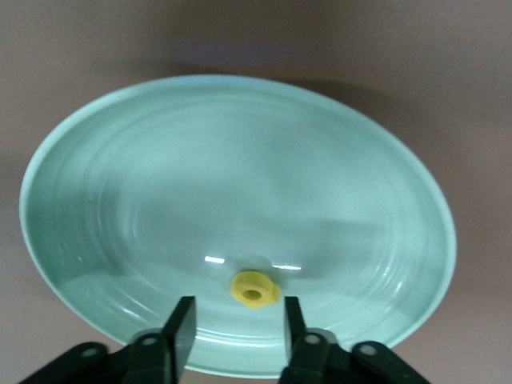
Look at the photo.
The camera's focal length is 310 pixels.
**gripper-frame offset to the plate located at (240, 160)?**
0.3 cm right; 8.0 cm up; 2.3 cm back

